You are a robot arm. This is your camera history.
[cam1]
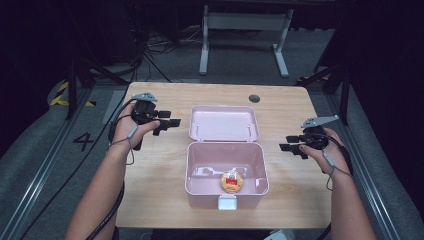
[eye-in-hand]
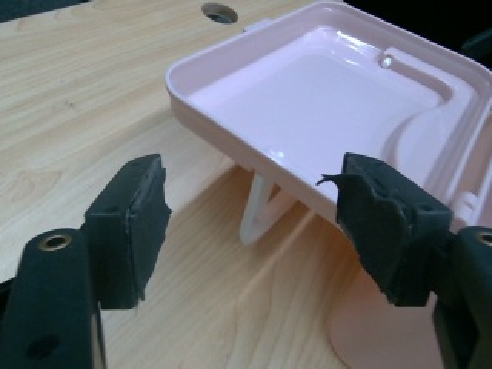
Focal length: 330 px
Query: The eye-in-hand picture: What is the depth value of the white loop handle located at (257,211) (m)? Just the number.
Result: 0.211
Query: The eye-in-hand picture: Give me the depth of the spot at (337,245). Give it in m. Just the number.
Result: 0.283
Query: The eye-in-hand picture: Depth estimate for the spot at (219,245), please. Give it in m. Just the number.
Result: 0.250
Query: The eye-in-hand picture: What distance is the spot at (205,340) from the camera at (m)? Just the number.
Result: 0.209
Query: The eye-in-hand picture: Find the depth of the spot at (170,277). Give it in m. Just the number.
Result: 0.225
